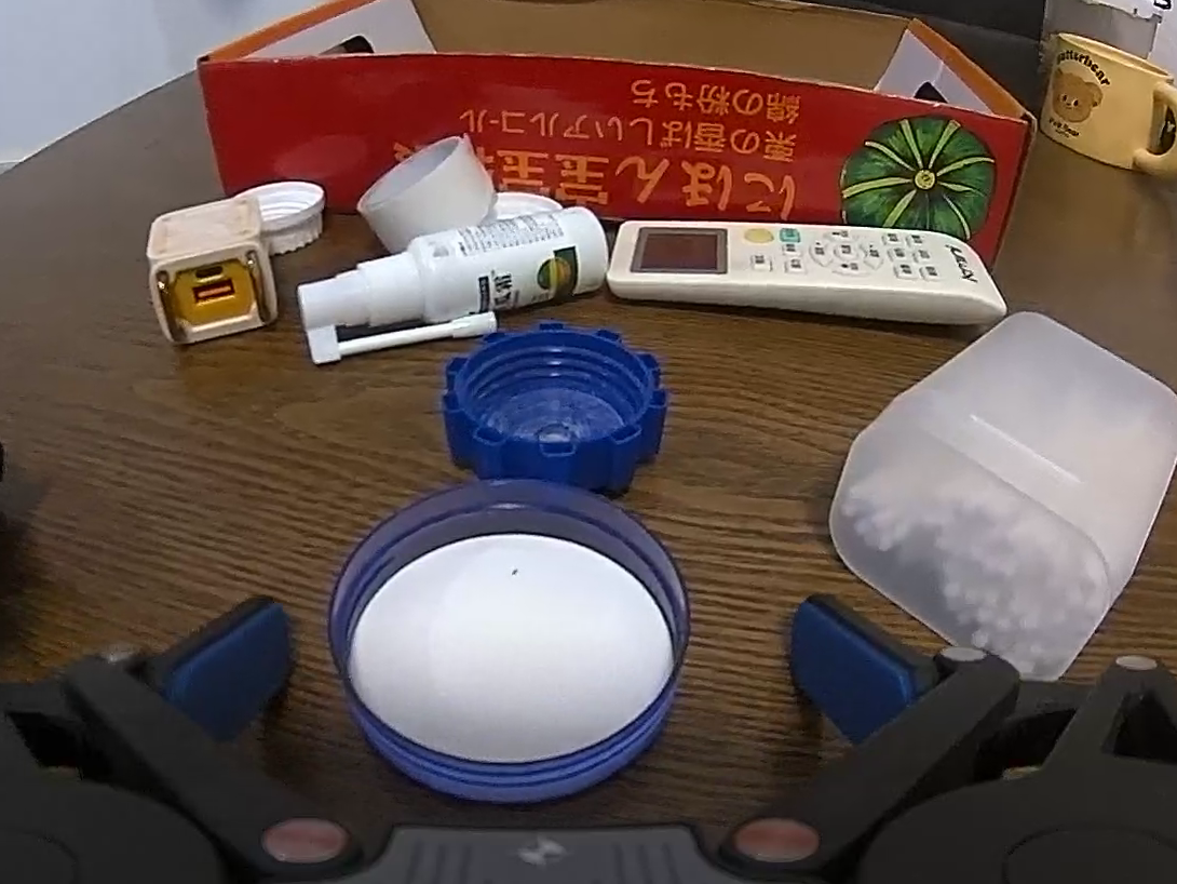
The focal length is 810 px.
For the white cup to get to the white remote control, it must be dragged across the image to the right.
Toward the open red cardboard box at [606, 142], the wide blue lid must move in the image in this vertical direction: up.
In distance from the camera, the frosted plastic container at [1012, 484] compared with the white spray bottle is closer.
the white cup is the destination; in depth from the camera, the frosted plastic container at [1012, 484] goes farther
Which way the cream cube charger moves to reach the open red cardboard box at [606, 142], left or right in the image: right.
